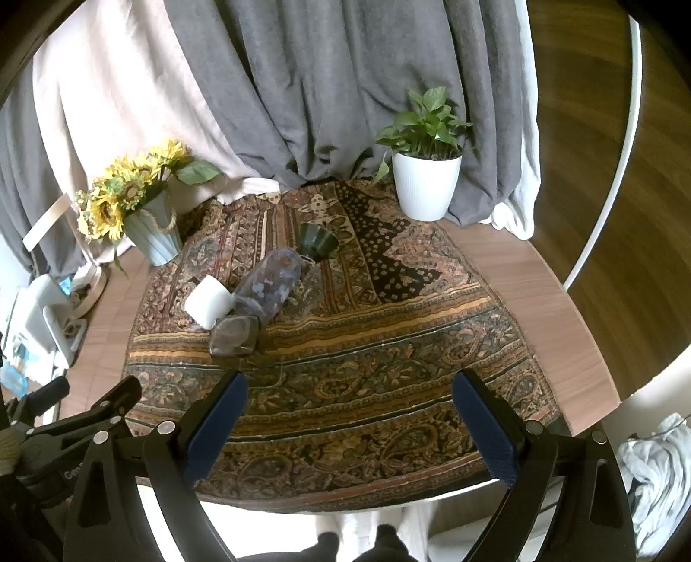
The spot at (249, 499) is less than 10 cm from camera, true? Answer yes or no.
no
20 cm: is the spot at (213, 361) farther than that from the camera? Answer yes or no.
yes
Is the spot at (506, 224) nearer than 80 cm to the camera or not? Answer yes or no.
yes
